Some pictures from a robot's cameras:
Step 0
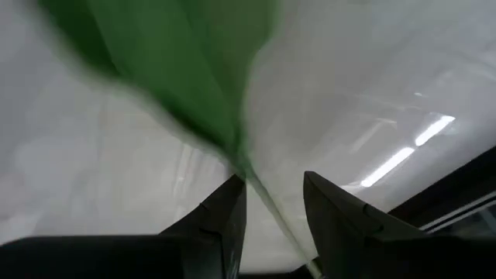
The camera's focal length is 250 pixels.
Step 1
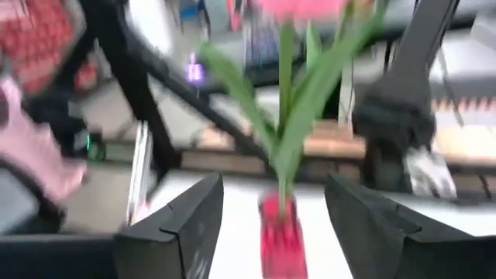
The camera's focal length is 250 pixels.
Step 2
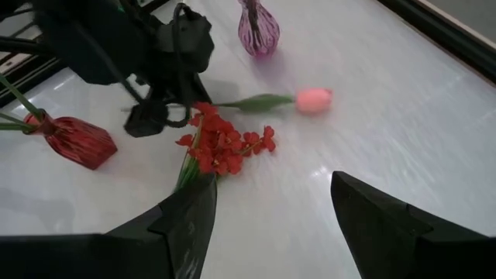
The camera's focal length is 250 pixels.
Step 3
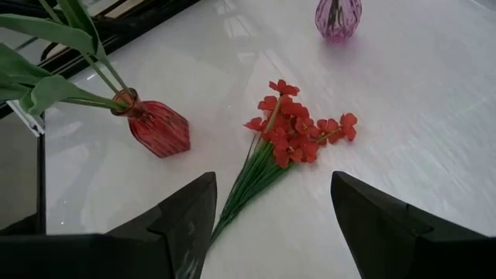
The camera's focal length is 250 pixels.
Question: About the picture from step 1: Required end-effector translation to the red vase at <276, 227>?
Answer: Should be 0.015 meters to the right, 0.112 meters down and 0.107 meters forward.

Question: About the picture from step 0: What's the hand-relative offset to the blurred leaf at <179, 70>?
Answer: Looks like 0.034 meters to the left, 0.048 meters up and 0.010 meters back.

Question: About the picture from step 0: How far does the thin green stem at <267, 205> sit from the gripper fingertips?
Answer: roughly 0.056 meters

